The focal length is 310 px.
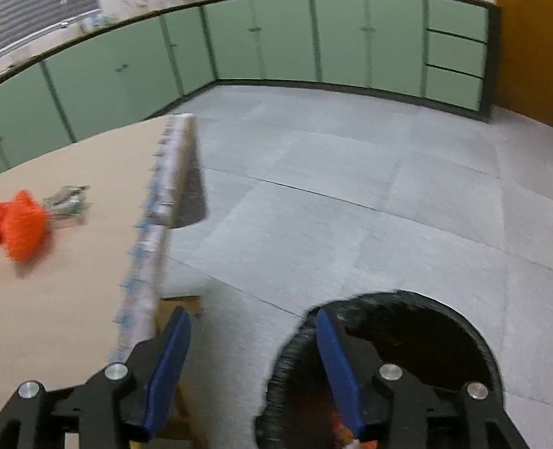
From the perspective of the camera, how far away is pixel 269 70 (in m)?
2.103

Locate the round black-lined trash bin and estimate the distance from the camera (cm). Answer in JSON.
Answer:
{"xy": [434, 338], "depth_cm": 41.9}

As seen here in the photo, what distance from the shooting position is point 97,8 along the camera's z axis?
1.632 metres

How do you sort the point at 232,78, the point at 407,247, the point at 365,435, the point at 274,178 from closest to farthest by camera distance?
the point at 365,435
the point at 407,247
the point at 274,178
the point at 232,78

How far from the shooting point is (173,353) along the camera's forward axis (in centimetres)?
8.9

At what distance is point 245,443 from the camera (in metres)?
0.528

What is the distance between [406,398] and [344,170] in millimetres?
1223

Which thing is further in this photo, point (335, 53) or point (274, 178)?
point (335, 53)

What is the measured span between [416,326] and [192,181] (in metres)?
0.523

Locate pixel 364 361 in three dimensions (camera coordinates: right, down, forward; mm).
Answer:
(27, 41, 83)

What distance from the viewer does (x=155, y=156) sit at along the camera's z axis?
0.398 m

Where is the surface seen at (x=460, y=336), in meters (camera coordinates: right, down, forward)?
(0.280, 0.162, 0.379)

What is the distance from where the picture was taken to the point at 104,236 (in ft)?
0.939

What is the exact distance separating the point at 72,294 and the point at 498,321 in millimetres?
929

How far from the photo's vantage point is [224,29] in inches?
78.89

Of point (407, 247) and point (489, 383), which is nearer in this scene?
point (489, 383)

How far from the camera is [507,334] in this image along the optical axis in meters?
0.616

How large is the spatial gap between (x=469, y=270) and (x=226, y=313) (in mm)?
728
